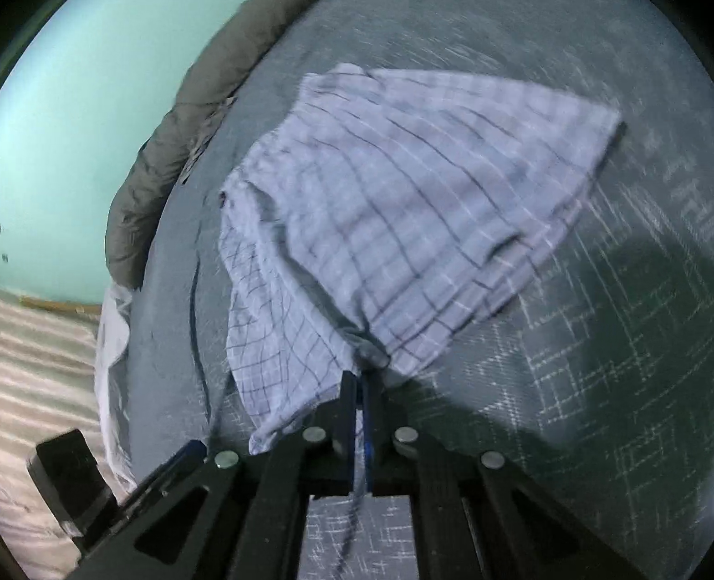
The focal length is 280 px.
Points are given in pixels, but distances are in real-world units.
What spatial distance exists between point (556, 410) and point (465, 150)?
0.113 meters

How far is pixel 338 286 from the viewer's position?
0.450 feet

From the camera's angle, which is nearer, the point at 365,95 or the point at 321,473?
the point at 321,473

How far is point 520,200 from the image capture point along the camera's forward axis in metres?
0.094

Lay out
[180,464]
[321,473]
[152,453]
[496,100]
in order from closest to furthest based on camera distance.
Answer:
[321,473], [496,100], [180,464], [152,453]

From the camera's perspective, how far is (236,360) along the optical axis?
186 mm

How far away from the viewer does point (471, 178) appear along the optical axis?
10.6 cm

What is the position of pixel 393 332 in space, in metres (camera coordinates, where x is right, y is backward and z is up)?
(0.016, -0.119, -0.018)

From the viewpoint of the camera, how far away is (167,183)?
685 mm

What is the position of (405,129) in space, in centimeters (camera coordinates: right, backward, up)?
(2.6, -13.3, 8.7)

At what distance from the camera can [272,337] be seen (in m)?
0.171

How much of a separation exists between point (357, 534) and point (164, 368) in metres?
0.464

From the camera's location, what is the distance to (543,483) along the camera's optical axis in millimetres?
66

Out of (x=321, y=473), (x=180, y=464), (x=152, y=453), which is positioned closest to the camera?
(x=321, y=473)

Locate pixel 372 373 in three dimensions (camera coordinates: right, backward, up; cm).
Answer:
(0.7, -11.8, -3.6)

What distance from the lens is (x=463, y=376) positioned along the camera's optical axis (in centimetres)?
10.0

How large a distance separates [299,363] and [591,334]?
0.140 meters

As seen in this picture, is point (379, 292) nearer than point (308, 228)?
Yes

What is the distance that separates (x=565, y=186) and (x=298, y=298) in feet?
0.444

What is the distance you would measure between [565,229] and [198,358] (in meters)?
0.344

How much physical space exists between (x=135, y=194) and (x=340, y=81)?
890 mm

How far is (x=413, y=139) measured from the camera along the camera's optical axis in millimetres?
129

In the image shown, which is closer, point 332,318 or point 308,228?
point 332,318
